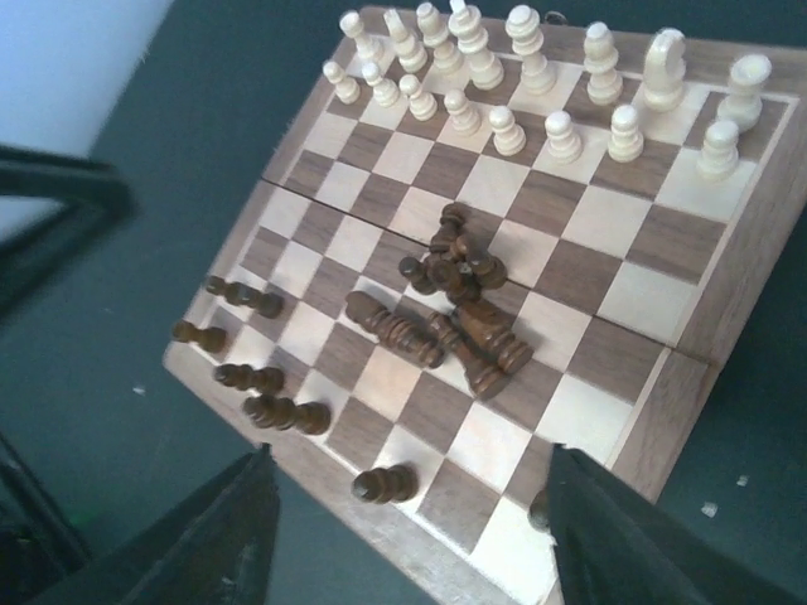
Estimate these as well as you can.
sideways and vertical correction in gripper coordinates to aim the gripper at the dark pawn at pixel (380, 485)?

left 0.5in; down 3.4in

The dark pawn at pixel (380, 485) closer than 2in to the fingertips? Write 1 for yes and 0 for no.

0

